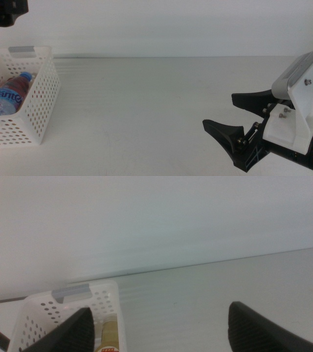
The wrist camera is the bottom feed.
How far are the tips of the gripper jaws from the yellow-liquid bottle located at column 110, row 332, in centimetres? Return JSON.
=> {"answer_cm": 38.7}
